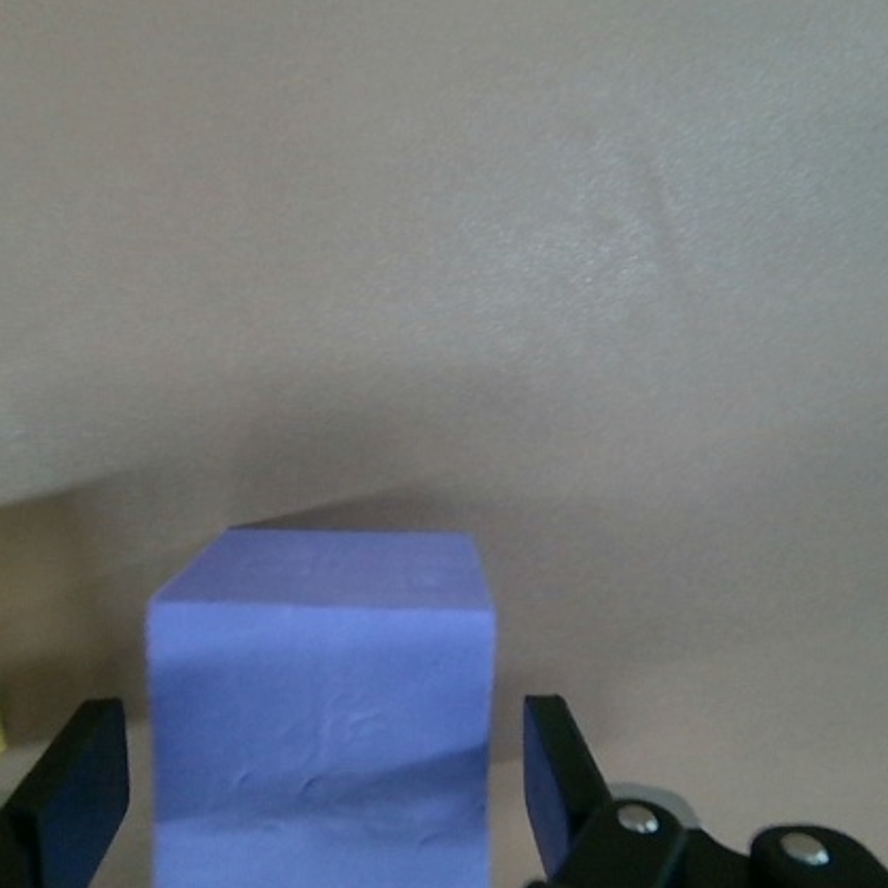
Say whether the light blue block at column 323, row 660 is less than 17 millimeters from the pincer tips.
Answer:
No
